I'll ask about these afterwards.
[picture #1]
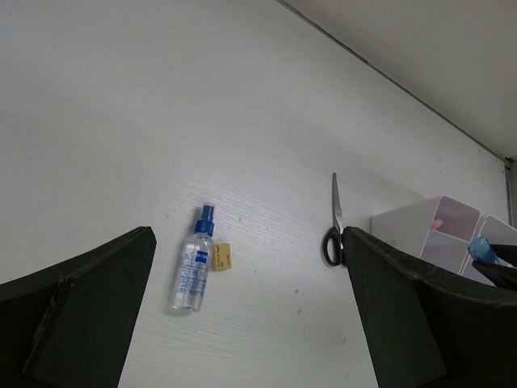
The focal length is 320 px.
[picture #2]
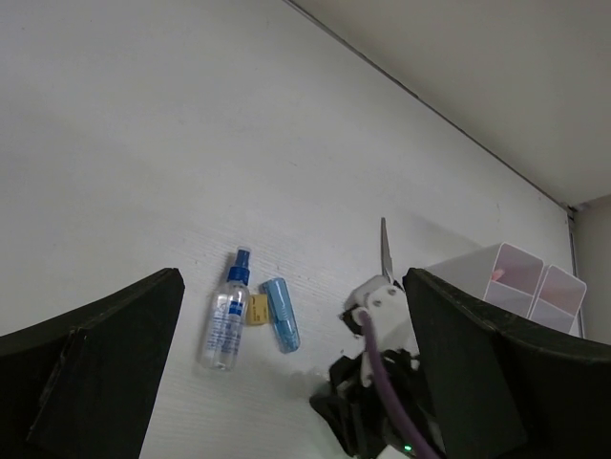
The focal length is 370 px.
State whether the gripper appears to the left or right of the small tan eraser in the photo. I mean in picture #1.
right
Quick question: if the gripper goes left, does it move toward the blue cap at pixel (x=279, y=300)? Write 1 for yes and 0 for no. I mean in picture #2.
1
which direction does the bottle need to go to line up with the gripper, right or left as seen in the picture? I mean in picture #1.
right
